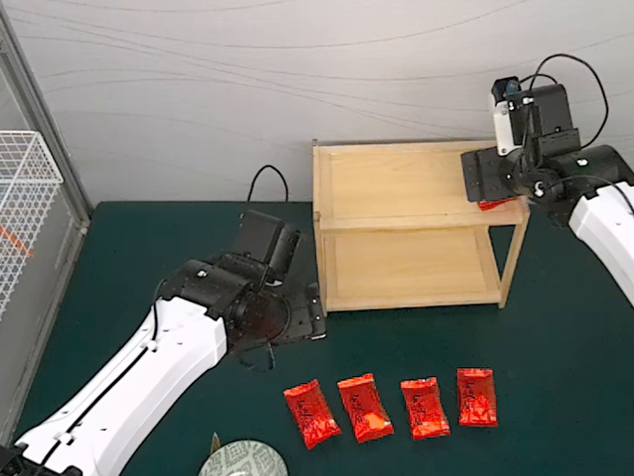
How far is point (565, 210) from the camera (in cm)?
65.6
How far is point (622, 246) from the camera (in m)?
0.61
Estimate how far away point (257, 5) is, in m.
0.96
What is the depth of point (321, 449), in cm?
91.7
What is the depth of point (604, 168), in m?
0.65
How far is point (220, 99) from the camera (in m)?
1.08
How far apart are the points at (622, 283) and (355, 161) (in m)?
0.51
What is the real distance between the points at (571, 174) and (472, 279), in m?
0.47
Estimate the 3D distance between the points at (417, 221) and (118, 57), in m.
0.54
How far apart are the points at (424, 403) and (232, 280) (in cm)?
45.0
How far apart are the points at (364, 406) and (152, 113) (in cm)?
60.6
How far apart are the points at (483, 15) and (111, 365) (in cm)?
76.2
